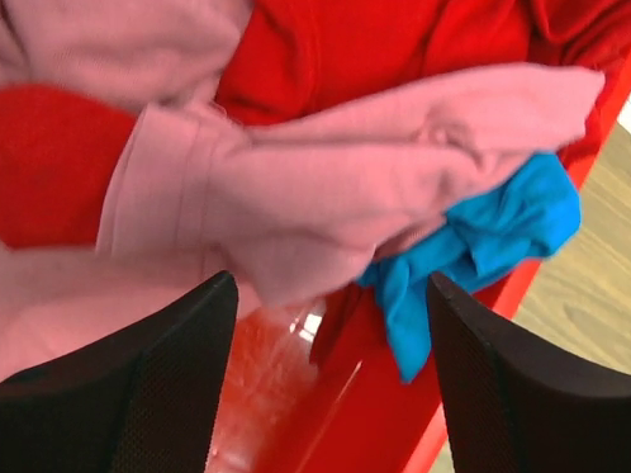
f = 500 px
**Question:** What's the z-distance of the surface at [274, 160] from the camera (mm)? Tell me briefly.
**Answer:** The surface at [274, 160] is at a depth of 137 mm.

**Question:** How much further from the camera does the surface at [465, 27] appear to be than the surface at [497, 459] (mm)? Use a full sentence.
**Answer:** From the camera, the surface at [465, 27] is more distant than the surface at [497, 459] by 95 mm.

**Question:** farther from camera: the surface at [413, 317] than the surface at [494, 14]? (Y/N)
**Answer:** Y

